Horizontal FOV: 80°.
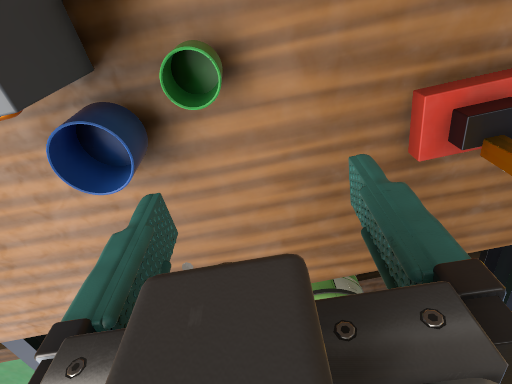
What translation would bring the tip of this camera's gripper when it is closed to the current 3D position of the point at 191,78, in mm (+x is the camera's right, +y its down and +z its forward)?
(-76, -136, 198)

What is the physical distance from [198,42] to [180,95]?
5.9 cm

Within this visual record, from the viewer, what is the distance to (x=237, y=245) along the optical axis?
1.664 ft

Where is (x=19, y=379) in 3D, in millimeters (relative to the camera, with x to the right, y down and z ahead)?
(-1626, 1289, 2083)

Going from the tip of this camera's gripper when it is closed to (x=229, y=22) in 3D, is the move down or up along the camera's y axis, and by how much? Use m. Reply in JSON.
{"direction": "up", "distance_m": 0.188}

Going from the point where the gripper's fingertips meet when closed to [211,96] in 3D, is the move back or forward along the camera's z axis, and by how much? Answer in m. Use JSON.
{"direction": "forward", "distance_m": 0.176}

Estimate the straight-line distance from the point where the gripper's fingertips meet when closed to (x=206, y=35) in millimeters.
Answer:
256

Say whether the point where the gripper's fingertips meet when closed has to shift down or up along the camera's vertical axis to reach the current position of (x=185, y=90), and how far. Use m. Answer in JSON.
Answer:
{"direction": "up", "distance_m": 0.124}

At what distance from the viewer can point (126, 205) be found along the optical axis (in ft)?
1.474

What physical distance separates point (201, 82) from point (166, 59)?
67 millimetres

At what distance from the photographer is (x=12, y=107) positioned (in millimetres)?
219

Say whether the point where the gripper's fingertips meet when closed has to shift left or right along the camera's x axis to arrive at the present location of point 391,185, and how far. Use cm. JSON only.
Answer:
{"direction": "right", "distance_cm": 5.2}

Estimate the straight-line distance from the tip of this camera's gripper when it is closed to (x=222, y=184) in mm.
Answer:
287

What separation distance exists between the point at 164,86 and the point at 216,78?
0.235ft

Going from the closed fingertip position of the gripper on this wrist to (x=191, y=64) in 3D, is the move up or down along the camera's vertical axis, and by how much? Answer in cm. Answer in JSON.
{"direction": "up", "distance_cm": 14.9}

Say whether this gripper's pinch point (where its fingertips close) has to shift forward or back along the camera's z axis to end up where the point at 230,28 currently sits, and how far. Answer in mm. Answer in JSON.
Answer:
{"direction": "forward", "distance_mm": 175}

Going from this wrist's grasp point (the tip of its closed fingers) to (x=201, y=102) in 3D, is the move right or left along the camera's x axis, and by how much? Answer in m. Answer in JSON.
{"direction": "left", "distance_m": 0.061}

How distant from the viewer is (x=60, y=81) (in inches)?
10.99

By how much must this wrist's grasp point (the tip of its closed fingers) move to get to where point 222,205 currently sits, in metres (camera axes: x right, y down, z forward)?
(-0.052, 0.018, 0.303)

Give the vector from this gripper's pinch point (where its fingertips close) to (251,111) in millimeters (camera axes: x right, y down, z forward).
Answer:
(-6, -105, 227)
